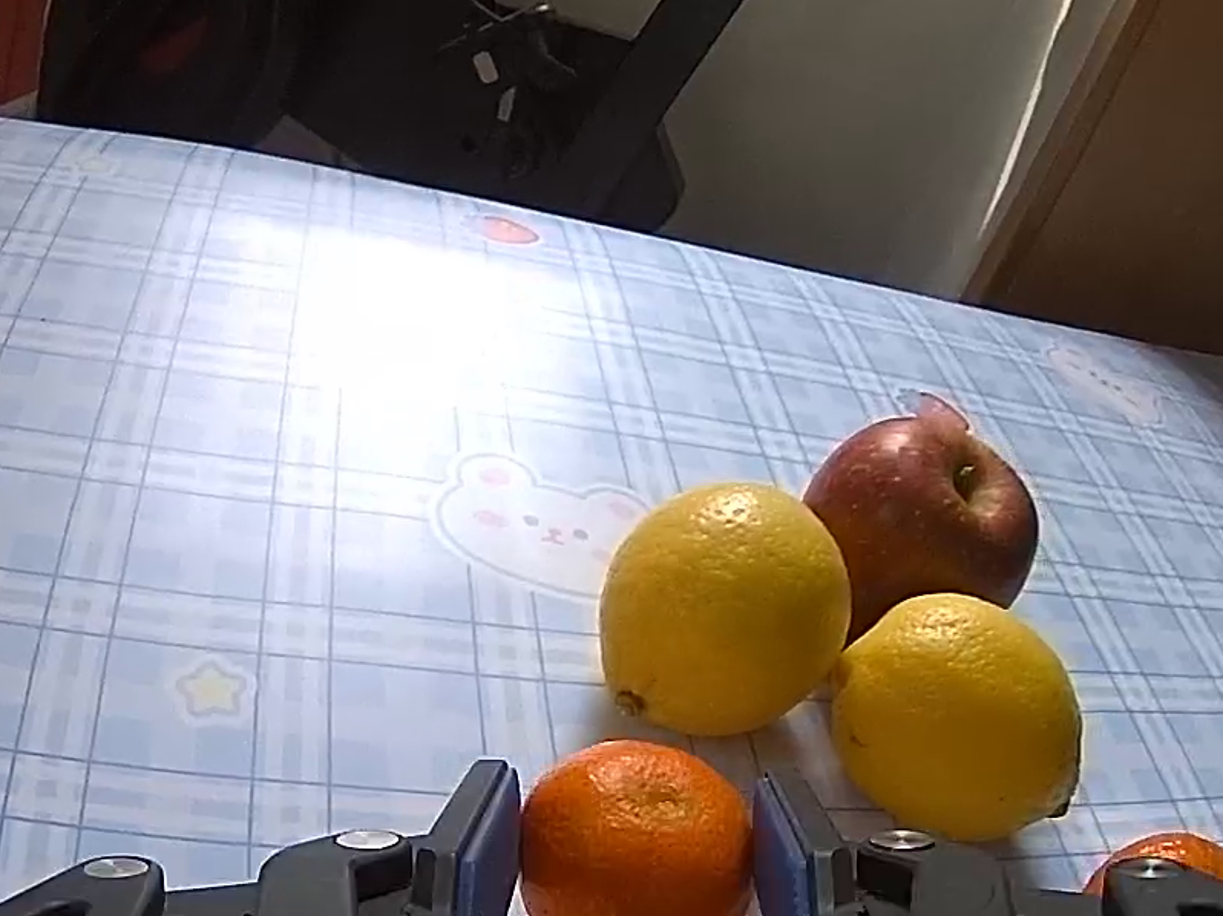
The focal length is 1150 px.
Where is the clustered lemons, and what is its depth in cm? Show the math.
Pixel: (724, 608)
Endpoints: (724, 483), (724, 737)
Apparent span = 737 - 483 = 254 px
True span ~ 5.7 cm
Distance = focal length * true span / apparent span = 1150 * 5.7 / 254 = 25.8 cm
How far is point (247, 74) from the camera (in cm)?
103.4
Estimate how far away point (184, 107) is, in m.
1.063
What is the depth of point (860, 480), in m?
0.293
